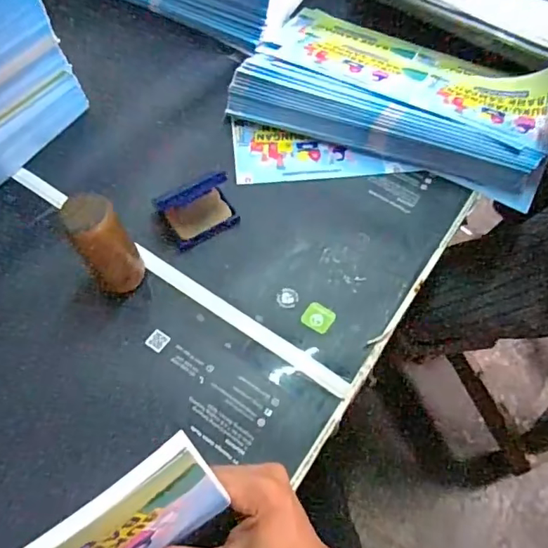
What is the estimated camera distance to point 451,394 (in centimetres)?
115.7

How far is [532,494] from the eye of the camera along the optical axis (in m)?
1.12

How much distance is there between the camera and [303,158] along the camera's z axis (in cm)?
53.9

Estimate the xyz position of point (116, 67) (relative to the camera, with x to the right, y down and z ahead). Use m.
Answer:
(-0.191, -0.251, 0.618)

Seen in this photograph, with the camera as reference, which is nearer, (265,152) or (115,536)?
(115,536)

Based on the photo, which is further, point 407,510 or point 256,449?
point 407,510

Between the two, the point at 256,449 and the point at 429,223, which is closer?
the point at 256,449

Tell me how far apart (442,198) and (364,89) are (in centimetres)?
13.7

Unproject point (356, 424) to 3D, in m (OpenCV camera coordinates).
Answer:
(0.187, 0.341, 1.155)

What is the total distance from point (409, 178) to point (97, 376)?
0.36 meters

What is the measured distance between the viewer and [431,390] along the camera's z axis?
1.17 m

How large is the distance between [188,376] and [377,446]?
0.84 metres

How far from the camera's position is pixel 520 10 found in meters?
0.58

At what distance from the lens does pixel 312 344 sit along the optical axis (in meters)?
0.44

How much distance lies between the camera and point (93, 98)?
1.942 ft

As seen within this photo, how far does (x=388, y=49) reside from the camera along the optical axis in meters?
0.60

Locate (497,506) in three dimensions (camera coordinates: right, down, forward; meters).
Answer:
(0.486, 0.506, 1.113)

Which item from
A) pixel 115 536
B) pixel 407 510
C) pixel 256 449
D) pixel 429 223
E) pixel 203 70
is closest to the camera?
pixel 115 536

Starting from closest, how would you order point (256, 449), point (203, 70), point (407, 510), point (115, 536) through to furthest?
point (115, 536) → point (256, 449) → point (203, 70) → point (407, 510)

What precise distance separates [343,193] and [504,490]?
934 millimetres

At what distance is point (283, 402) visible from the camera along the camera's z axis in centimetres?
41.4

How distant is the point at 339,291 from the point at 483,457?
876 millimetres

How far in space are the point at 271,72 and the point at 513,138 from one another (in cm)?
25.1
